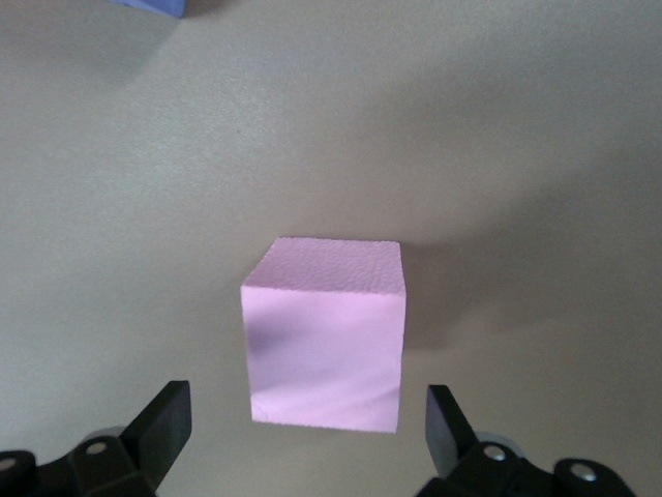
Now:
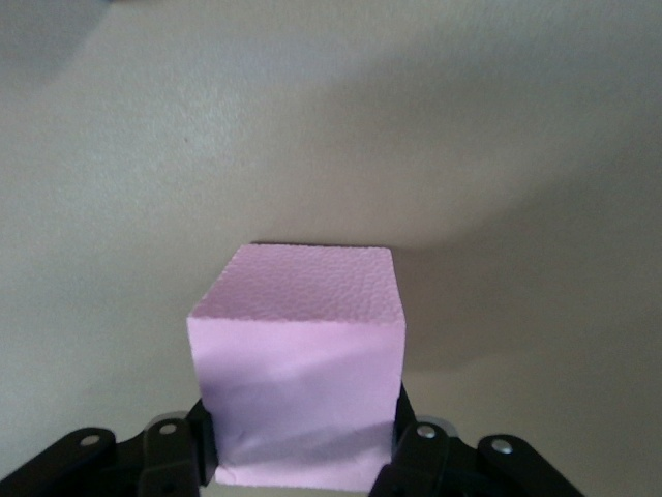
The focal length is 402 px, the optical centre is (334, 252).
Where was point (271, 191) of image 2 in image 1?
[308, 175]
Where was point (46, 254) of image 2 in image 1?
[114, 230]
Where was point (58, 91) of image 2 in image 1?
[133, 91]
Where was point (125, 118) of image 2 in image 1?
[187, 114]
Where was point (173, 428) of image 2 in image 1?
on the gripper
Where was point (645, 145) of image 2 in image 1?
[628, 136]
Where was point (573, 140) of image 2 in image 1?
[566, 132]
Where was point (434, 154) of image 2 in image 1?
[448, 144]
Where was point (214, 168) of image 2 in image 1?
[261, 156]
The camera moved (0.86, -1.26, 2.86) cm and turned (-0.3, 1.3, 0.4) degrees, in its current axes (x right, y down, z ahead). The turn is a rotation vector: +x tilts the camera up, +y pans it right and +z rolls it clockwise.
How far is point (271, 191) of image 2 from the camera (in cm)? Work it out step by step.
Same point in image 1: (308, 175)
Lens distortion: small
Corrected for the turn = (308, 175) rotated by (0.3, -1.3, -0.4) degrees = (298, 173)
Disparity in x = 298 - 271 = 27 px
Pixels from centre = 298 - 334 = -36 px
Depth = (focal length * move right - pixels from centre * move ahead) / disparity = (402 * 0.86 - (-36) * 2.86) / 27 = (345.72 - (-102.96)) / 27 = 448.68 / 27 = 16.6 cm
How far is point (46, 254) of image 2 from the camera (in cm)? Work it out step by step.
Same point in image 1: (114, 230)
Lens distortion: small
Corrected for the turn = (114, 230) rotated by (0.3, -1.3, -0.4) degrees = (102, 229)
Disparity in x = 102 - 46 = 56 px
Pixels from centre = 102 - 334 = -232 px
Depth = (focal length * move right - pixels from centre * move ahead) / disparity = (402 * 0.86 - (-232) * 2.86) / 56 = (345.72 - (-663.52)) / 56 = 1009.24 / 56 = 18.0 cm
